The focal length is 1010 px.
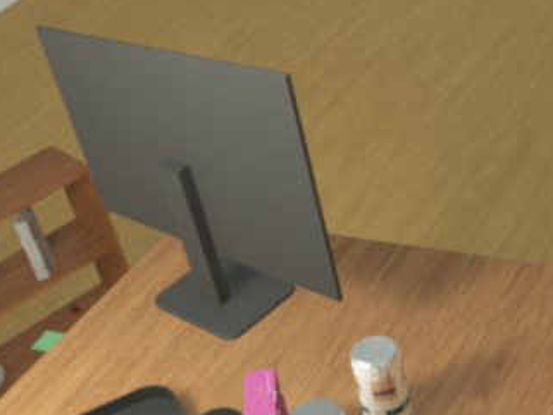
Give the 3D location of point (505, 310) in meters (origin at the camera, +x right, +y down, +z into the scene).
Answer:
(0.350, 0.159, 1.555)

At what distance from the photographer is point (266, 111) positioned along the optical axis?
1371mm

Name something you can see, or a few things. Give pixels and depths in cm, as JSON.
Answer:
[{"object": "monitor", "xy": [200, 171], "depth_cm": 157.5}, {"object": "can", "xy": [381, 381], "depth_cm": 134.5}]

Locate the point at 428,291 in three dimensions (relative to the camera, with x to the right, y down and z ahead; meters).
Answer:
(0.245, 0.137, 1.637)

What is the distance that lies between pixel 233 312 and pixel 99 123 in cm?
40.0

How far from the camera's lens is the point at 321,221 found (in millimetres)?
1420

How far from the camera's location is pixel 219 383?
1558 millimetres

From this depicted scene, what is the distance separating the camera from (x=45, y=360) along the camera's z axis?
5.608 feet

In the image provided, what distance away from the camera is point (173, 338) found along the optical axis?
1683mm

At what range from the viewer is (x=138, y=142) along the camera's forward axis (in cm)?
166.6

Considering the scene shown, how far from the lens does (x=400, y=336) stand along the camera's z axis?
1.558 m

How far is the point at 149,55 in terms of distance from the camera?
4.936 feet

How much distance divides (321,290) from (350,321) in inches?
5.19
